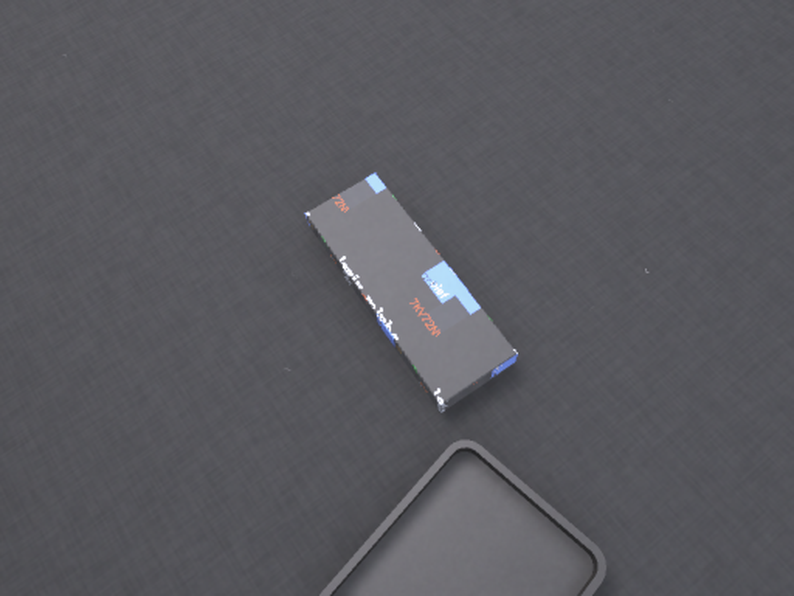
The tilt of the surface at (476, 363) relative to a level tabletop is 0°.
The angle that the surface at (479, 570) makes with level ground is 0°.
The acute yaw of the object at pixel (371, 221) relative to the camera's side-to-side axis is 57°.
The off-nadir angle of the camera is 24°.
